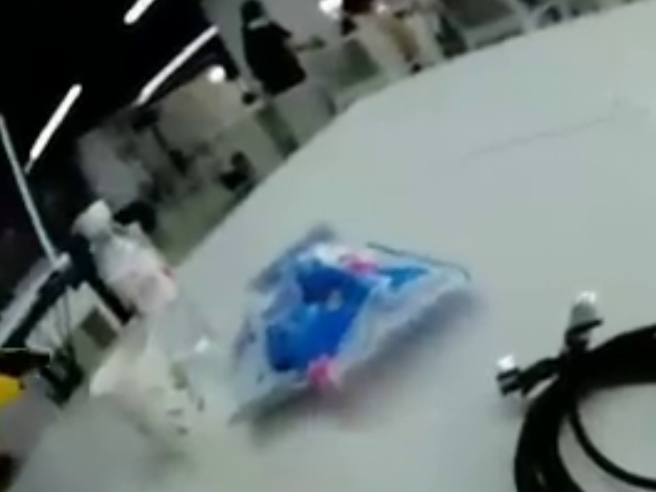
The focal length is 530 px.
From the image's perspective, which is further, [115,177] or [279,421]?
[115,177]

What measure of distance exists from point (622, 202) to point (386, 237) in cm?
21.5

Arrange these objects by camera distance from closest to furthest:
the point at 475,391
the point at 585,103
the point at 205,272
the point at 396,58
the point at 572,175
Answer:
1. the point at 475,391
2. the point at 572,175
3. the point at 585,103
4. the point at 205,272
5. the point at 396,58

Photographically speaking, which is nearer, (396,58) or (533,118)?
(533,118)

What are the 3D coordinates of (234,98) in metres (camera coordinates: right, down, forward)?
(-1.037, -1.566, 5.417)

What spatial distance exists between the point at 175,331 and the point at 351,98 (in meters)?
2.787

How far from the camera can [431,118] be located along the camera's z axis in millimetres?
742

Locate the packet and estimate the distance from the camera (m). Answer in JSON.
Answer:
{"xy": [336, 311], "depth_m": 0.346}

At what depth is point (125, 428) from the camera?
1.578ft

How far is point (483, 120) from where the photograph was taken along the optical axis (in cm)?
60.7

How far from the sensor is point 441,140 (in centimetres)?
62.9

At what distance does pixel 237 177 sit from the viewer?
482.9cm

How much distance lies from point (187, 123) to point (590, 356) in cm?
570.5

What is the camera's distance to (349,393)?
30.9 centimetres

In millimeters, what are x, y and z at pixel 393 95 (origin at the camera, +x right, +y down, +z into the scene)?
(128, -319, 1079)

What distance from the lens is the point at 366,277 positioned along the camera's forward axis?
328mm

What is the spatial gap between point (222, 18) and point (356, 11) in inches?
114.79

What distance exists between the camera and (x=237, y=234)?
31.82 inches
